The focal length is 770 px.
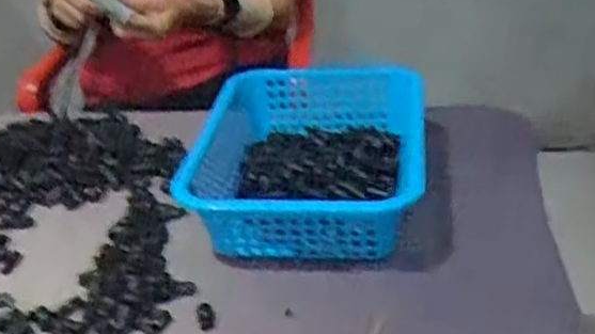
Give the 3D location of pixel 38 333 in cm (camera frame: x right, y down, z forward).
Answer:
(-21.2, 13.7, 63.8)

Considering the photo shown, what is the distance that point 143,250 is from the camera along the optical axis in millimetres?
722

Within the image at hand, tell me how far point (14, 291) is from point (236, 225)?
8.34 inches

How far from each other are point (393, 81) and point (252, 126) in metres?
0.177

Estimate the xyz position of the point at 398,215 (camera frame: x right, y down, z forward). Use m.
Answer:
(0.086, 0.041, 0.652)

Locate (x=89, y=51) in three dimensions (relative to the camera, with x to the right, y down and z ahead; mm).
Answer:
(-336, -186, 1248)

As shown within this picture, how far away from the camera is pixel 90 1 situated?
3.342ft

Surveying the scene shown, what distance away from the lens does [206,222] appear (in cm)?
69.5

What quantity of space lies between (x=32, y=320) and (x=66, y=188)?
0.222 meters

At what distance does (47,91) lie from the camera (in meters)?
1.252

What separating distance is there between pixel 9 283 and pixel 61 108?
0.504m

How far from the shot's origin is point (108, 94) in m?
1.299

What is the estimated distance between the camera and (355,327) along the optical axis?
2.114ft

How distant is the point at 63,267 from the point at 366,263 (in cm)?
28.2

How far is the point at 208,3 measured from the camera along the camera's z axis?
1009 mm

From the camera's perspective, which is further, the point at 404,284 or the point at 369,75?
the point at 369,75

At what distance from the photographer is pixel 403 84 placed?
832 millimetres

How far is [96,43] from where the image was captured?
122.2 centimetres

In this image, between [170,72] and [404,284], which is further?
[170,72]

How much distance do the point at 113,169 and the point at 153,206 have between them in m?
0.100

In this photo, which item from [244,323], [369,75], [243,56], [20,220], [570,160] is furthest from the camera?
[570,160]

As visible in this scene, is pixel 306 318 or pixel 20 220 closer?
pixel 306 318

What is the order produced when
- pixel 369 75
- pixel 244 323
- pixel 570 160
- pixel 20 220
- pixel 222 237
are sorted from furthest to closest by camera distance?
pixel 570 160 > pixel 369 75 > pixel 20 220 > pixel 222 237 > pixel 244 323
